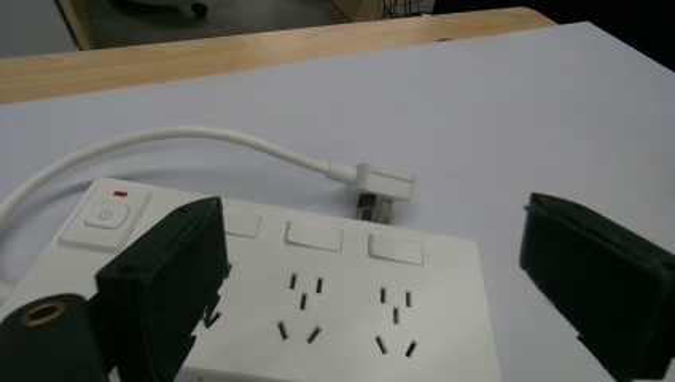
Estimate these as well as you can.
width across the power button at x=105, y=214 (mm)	19
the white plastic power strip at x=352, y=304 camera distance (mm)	163
